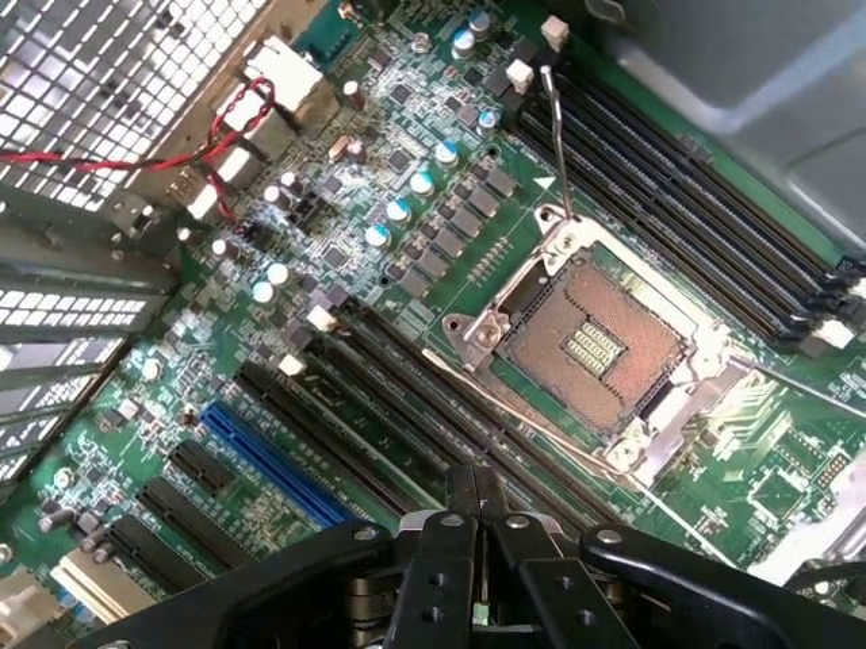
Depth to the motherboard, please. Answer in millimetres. 211 millimeters
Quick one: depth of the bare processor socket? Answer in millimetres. 207 millimeters
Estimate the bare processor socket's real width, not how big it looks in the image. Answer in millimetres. 58 millimeters
